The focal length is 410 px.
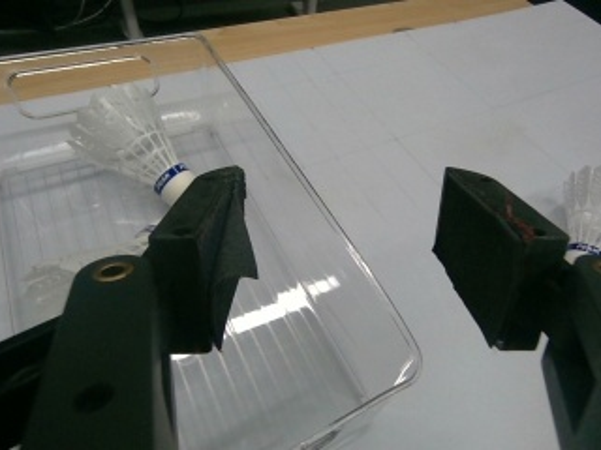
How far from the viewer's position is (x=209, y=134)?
328 mm

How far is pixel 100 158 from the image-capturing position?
259 mm

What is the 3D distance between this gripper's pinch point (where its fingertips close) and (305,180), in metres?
0.10

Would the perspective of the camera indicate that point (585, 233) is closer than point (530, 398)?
No

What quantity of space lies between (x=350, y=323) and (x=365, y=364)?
1.00 inches

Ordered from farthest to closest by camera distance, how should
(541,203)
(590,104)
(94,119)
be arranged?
(590,104), (541,203), (94,119)

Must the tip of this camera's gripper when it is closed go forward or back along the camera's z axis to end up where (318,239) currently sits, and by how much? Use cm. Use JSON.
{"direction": "forward", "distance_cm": 9.6}

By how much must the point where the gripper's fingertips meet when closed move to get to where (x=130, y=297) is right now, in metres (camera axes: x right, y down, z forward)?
(-0.039, 0.017, -0.038)

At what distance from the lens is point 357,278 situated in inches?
7.00

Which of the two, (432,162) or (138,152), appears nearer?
(138,152)

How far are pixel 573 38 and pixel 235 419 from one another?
582 mm

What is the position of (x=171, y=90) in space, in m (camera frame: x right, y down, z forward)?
(-0.110, -0.116, 0.357)

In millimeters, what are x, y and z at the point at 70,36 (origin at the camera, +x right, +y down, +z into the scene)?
(-858, -706, 1562)

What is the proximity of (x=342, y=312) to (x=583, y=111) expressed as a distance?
1.149 feet

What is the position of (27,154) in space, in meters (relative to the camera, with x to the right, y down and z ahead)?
(-0.194, -0.050, 0.299)

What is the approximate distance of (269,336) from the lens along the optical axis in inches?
9.11

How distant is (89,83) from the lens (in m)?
0.35

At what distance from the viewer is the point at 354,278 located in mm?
181

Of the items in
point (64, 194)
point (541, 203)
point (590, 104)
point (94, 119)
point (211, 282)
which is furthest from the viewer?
point (590, 104)

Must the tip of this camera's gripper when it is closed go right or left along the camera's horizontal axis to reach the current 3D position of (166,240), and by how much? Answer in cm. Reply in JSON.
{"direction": "left", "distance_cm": 3.5}

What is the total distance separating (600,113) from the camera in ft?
1.32

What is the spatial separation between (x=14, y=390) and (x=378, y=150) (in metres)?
0.30

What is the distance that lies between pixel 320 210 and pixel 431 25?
0.42 metres

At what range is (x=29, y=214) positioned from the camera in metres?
0.27

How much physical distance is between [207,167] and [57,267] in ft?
0.47

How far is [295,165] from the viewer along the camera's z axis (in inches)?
8.13
